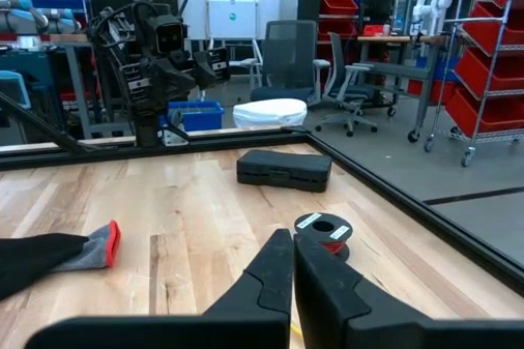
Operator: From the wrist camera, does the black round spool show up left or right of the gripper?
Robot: From the hand's current position, the black round spool is to the right.
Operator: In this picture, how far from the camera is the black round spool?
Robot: The black round spool sits 39.8 centimetres from the camera.
